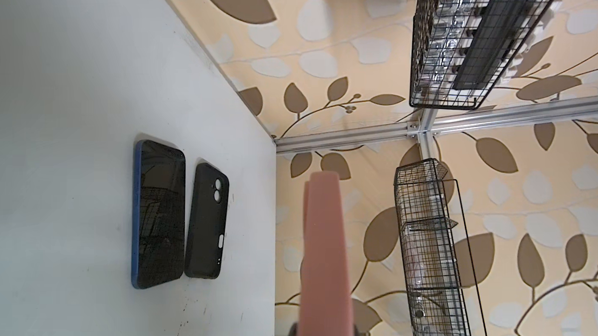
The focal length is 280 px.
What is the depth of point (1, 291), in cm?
18.4
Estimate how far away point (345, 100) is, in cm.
67.2
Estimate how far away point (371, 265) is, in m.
0.72
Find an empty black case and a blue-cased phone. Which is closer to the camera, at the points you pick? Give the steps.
Empty black case: at (207, 221), depth ≈ 41.6 cm
Blue-cased phone: at (158, 215), depth ≈ 31.9 cm
Compare the depths: 31.9 < 41.6
Answer: blue-cased phone
